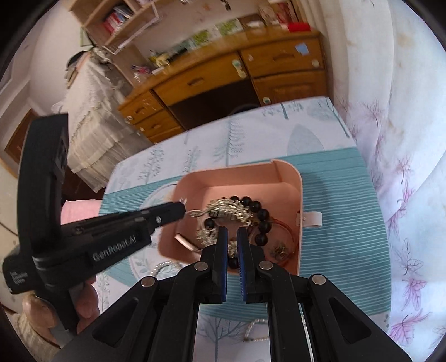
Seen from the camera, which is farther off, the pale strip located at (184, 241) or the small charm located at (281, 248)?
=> It would be the pale strip.
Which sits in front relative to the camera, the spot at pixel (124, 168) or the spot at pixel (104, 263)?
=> The spot at pixel (104, 263), by the look of it.
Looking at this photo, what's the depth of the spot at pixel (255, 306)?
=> Somewhere near 0.168 m.
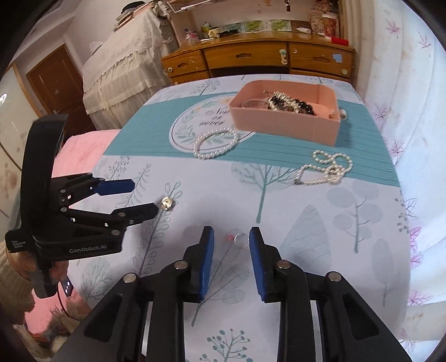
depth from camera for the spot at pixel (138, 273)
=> Maybe 0.184 m.
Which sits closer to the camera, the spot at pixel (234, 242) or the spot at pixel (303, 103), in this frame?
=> The nearer one is the spot at pixel (234, 242).
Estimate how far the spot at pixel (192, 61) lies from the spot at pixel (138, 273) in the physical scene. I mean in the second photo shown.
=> Looks like 1.144 m.
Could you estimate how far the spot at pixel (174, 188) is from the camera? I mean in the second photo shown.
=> The depth is 0.247 m.
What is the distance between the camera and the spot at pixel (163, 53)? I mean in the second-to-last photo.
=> I'd estimate 0.901 m.
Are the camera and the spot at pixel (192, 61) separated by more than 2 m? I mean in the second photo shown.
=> no
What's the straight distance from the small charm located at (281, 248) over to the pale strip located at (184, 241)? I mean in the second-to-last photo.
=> Straight line: 0.125 m.
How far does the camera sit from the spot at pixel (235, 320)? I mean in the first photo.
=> Looks like 0.167 m.
